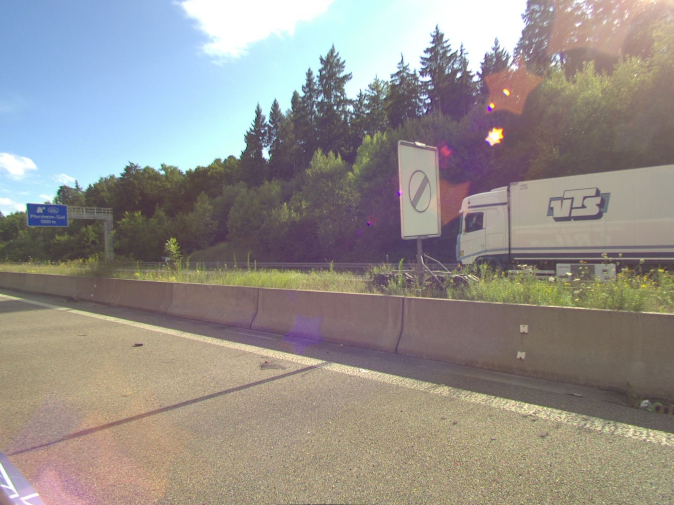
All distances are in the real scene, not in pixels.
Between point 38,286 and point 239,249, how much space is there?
93.7ft

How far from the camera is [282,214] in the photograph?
37585 mm

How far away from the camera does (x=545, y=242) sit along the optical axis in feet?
51.5

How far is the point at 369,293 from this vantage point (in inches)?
277

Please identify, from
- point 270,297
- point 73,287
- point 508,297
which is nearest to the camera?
point 508,297

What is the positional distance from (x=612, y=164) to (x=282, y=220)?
2456 centimetres

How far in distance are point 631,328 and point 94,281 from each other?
15071 mm

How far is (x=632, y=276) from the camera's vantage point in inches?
230

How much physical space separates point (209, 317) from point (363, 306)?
4286 millimetres

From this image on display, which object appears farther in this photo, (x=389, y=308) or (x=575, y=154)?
(x=575, y=154)

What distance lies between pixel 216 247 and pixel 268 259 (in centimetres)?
1584

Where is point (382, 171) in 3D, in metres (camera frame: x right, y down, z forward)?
(3.38, -5.87, 31.48)

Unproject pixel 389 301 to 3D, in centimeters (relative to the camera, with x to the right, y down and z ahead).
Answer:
(82, 76, 667)

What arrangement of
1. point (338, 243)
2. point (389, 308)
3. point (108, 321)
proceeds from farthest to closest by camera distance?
point (338, 243) > point (108, 321) > point (389, 308)

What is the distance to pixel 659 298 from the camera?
15.9 ft

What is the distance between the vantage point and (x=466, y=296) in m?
6.37

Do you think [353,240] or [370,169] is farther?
[353,240]

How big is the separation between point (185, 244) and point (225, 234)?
23.2ft

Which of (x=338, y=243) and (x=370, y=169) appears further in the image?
(x=338, y=243)

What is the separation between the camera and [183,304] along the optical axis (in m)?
10.5

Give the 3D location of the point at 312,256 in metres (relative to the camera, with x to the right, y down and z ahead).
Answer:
(-2.16, 0.34, 37.11)

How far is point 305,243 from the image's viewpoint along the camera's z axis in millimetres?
38144

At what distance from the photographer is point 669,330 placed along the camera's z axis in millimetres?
4466
